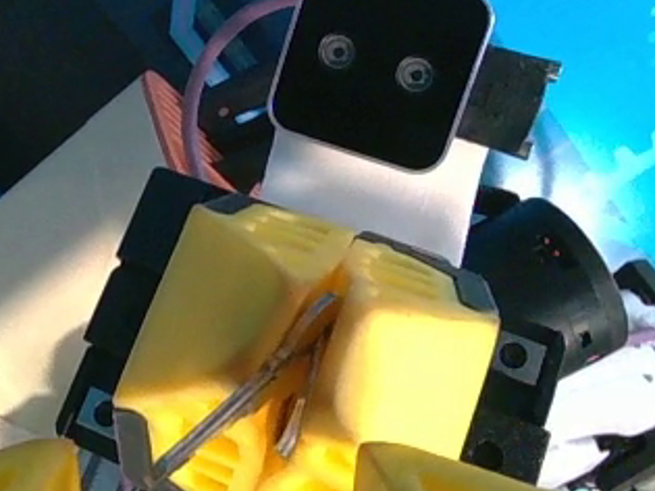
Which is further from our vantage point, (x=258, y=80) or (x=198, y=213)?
(x=258, y=80)

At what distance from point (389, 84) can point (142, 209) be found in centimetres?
6.3

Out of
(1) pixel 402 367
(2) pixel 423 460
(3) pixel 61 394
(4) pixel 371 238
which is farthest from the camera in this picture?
(3) pixel 61 394

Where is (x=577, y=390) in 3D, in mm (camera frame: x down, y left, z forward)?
(65, -111, 393)

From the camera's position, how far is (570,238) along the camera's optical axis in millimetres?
265

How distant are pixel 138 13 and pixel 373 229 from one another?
50.3 centimetres

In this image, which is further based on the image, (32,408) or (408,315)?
(32,408)

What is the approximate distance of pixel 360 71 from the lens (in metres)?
0.18

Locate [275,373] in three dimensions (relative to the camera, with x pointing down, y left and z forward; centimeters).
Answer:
(1.6, 0.7, 10.3)

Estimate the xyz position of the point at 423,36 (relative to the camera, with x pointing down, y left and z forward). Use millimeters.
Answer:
(-47, -21, 183)

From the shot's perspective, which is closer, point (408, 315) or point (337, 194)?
point (408, 315)

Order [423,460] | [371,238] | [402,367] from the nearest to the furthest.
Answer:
[423,460]
[402,367]
[371,238]

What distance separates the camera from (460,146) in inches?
7.53

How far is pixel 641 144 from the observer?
678 mm

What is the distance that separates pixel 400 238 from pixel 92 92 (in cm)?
52.1

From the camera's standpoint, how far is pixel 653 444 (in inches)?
17.45

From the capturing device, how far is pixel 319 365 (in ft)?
0.34

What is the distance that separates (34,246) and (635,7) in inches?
18.85

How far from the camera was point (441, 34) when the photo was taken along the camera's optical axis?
0.599 feet

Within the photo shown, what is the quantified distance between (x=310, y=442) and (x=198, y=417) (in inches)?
0.67

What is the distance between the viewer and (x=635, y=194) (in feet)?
2.27

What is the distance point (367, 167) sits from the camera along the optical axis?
0.19 m

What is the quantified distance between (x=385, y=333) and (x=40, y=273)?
0.39 m
